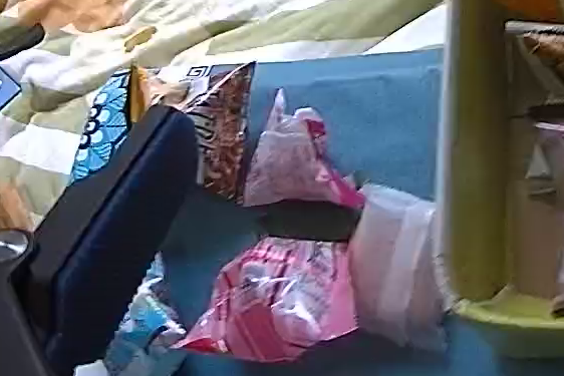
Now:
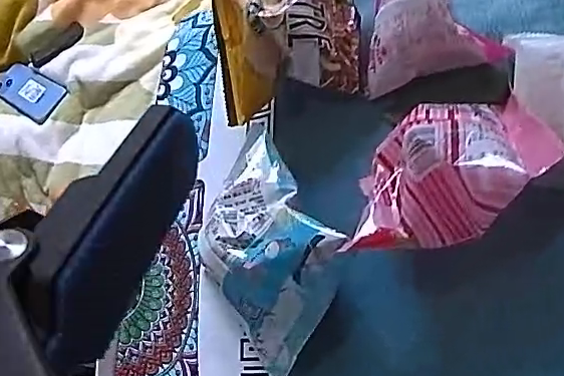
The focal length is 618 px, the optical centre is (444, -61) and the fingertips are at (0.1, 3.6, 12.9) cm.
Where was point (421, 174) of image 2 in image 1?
[243, 306]
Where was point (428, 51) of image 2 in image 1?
[291, 187]
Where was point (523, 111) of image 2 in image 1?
[352, 266]
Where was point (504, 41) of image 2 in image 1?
[361, 190]
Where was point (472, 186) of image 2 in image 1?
[279, 329]
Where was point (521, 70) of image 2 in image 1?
[364, 225]
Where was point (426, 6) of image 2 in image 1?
[292, 150]
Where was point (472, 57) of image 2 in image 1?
[328, 199]
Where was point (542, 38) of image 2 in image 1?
[393, 197]
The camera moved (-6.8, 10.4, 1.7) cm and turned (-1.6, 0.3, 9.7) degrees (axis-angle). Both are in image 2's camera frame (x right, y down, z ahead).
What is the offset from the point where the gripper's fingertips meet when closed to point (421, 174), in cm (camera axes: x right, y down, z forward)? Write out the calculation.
Same point in image 1: (243, 306)
Lens distortion: too large to triangulate
Estimated depth ≈ 28.0 cm
Right of the camera ≈ -1.1 cm
Down from the camera ≈ 11.2 cm
Offset = (right, down, depth) - fingertips = (-1.1, 11.2, 28.0) - (0.1, 3.6, 12.9) = (-1.2, 7.6, 15.1) cm
Would closing now pinch that exact spot? no
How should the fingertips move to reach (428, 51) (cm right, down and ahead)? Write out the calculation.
Same point in image 1: (291, 187)
Lens distortion: too large to triangulate
Estimated depth ≈ 37.7 cm
Right of the camera = (x - centre x) * depth / focal length = (428 - 444) * 37.7 / 618 = -1.0 cm
Down from the camera = (y - centre y) * depth / focal length = (51 - (-61)) * 37.7 / 618 = 6.8 cm
Offset = (right, down, depth) - fingertips = (-1.0, 6.8, 37.7) - (0.1, 3.6, 12.9) = (-1.1, 3.2, 24.8) cm
Would closing now pinch that exact spot? no
